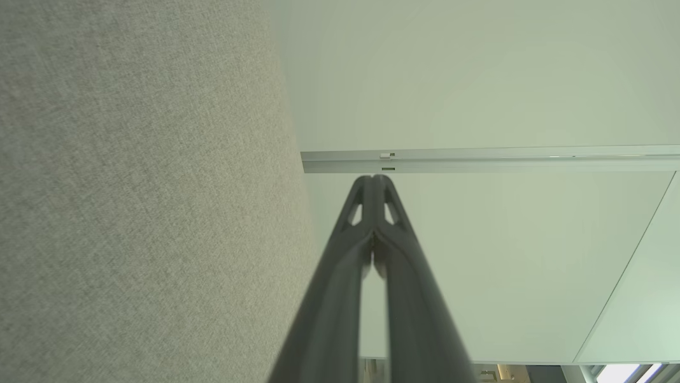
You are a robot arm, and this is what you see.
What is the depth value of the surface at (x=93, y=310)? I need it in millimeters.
around 155 mm
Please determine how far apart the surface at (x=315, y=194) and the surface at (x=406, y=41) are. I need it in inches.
around 18.1 in
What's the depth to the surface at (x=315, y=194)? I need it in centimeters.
around 86.4 cm
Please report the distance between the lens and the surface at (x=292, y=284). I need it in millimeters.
around 398 mm
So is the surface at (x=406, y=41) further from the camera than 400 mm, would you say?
yes
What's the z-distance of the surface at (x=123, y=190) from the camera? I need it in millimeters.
around 166 mm
